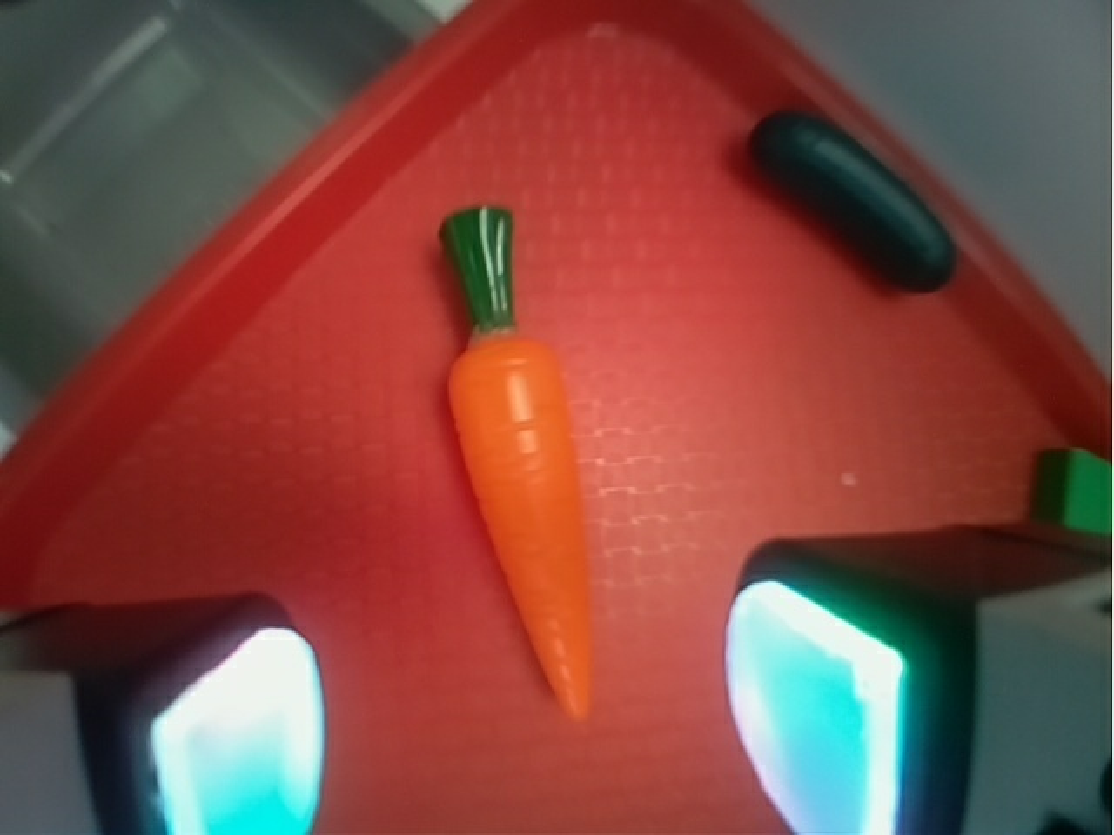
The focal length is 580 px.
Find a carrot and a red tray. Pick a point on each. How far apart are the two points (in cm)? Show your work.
Carrot: pixel (526, 505), depth ≈ 13.1 cm
Red tray: pixel (209, 261), depth ≈ 13.0 cm
Offset across the image ≈ 9.3 cm
Depth offset = 13.1 - 13.0 = 0.1 cm
Distance = √(offset across the image² + depth offset²) = √(9.3² + 0.1²) = 9.3 cm
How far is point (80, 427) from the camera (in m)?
0.126
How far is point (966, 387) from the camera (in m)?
0.169
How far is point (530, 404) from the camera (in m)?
0.133
